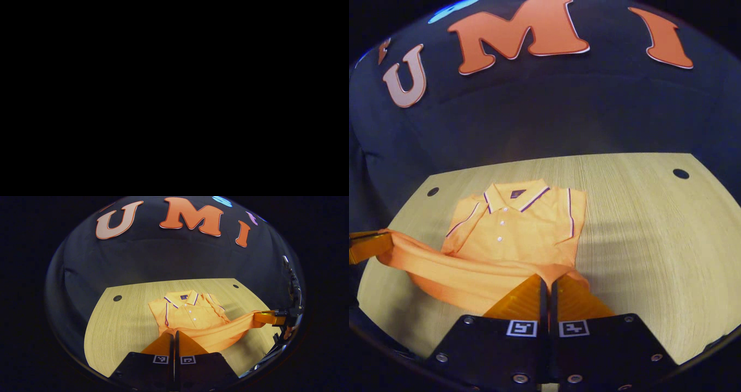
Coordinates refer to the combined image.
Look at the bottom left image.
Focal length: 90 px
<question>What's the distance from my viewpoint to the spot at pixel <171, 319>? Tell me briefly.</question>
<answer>Approximately 32.9 centimeters.</answer>
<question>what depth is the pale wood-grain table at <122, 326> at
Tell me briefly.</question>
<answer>Roughly 29.0 centimeters.</answer>
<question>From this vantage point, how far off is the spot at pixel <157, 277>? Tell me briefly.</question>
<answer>Somewhere near 55.8 centimeters.</answer>
